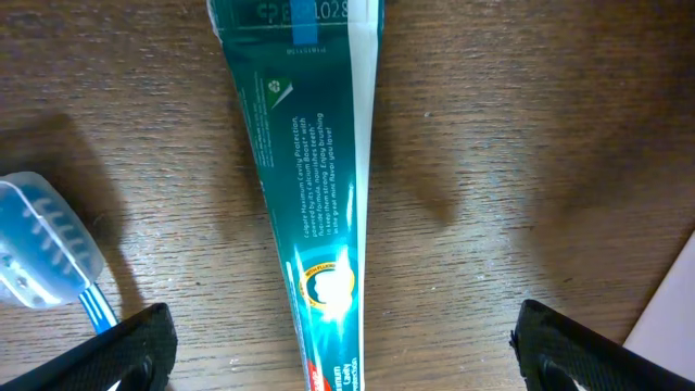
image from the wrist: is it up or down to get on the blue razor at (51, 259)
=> up
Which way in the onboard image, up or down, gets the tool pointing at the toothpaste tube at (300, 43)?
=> up
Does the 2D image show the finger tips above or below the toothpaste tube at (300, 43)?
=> below
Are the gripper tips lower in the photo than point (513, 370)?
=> no
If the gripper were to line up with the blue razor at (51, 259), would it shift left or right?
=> left
